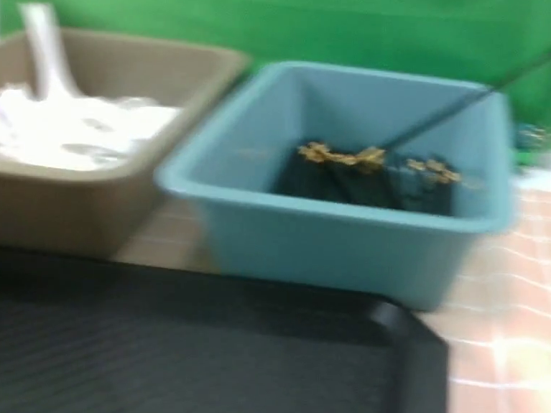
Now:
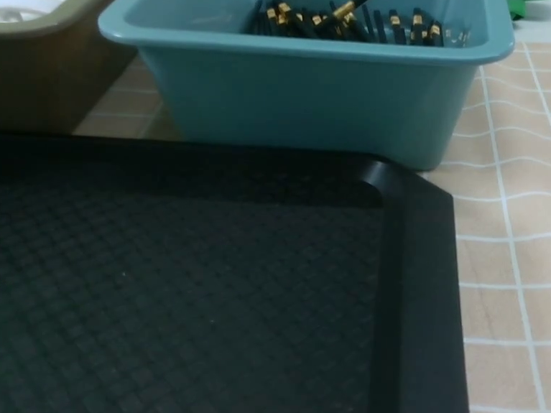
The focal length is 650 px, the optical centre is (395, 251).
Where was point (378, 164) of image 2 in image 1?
[387, 306]
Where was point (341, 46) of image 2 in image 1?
[363, 212]
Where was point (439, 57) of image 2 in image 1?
[446, 228]
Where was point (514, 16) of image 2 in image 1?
[522, 166]
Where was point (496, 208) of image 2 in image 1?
[489, 353]
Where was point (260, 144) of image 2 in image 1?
[283, 281]
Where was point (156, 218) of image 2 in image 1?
[185, 347]
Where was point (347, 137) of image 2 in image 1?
[361, 281]
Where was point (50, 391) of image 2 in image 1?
out of view
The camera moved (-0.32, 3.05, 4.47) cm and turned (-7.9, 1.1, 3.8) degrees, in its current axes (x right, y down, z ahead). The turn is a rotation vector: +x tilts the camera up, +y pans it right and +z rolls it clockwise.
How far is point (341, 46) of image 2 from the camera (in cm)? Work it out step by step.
In image 1: (363, 212)
Lens distortion: small
Corrected for the turn = (363, 212) rotated by (7.9, -1.1, -3.8) degrees = (344, 123)
Disparity in y = 123 - 46 = 77 px
Pixels from centre = 123 - 251 = -128 px
Depth = (focal length * move down - pixels from centre * move ahead) / disparity = (650 * 3.05 - (-128) * 4.47) / 77 = (1982.5 - (-572.16)) / 77 = 2554.66 / 77 = 33.2 cm
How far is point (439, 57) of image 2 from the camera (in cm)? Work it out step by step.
In image 1: (446, 228)
Lens distortion: small
Corrected for the turn = (446, 228) rotated by (7.9, -1.1, -3.8) degrees = (429, 134)
Disparity in y = 134 - 57 = 77 px
Pixels from centre = 134 - 251 = -117 px
Depth = (focal length * move down - pixels from centre * move ahead) / disparity = (650 * 3.05 - (-117) * 4.47) / 77 = (1982.5 - (-522.99)) / 77 = 2505.49 / 77 = 32.5 cm
